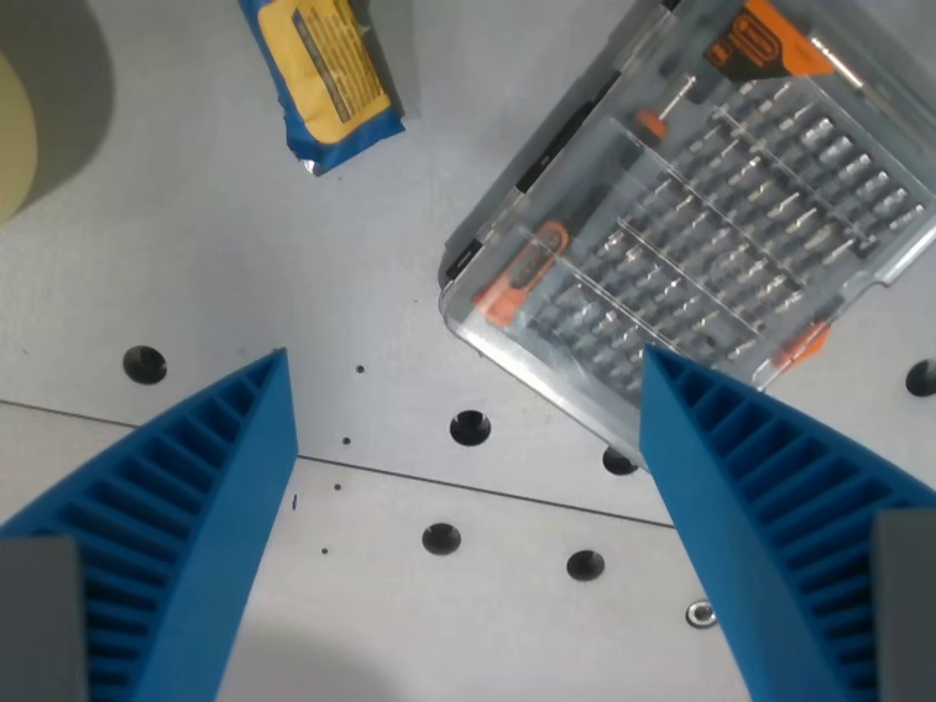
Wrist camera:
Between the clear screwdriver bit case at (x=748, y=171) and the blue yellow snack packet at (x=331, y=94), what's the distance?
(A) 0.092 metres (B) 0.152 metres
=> B
